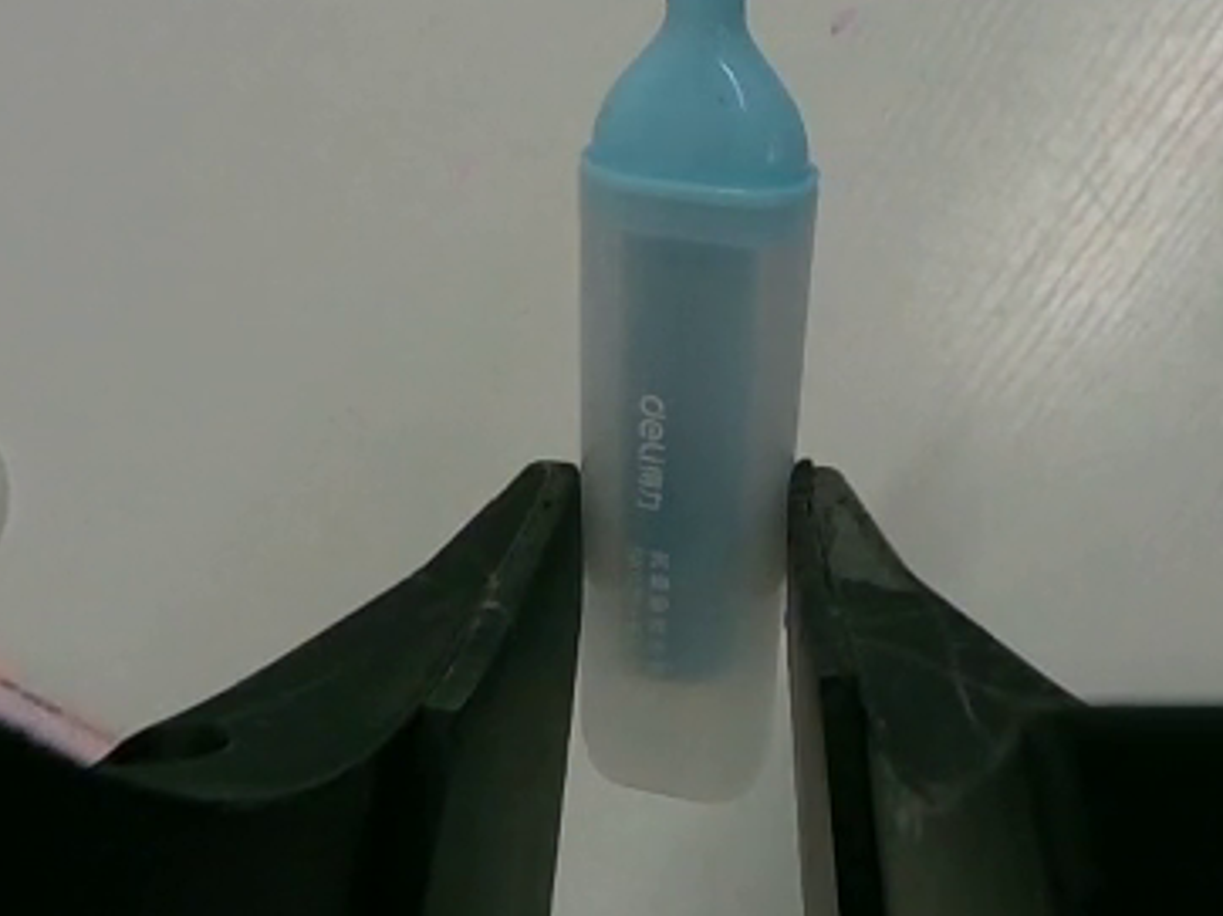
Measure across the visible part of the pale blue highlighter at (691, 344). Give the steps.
Physical size ≈ 2.3 cm
Edge pixels: (582, 344), (802, 344)
Apparent size = 802 − 582 = 220 px
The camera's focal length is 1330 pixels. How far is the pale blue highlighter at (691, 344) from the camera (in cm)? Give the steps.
Depth = focal length × physical size ÷ apparent size = 1330 × 2.3 ÷ 220 = 13.9 cm
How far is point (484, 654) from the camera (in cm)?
9.1
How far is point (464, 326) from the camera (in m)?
0.353
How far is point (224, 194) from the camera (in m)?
0.376
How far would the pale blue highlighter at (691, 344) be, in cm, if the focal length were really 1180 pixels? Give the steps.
Depth = focal length × physical size ÷ apparent size = 1180 × 2.3 ÷ 220 = 12.3 cm
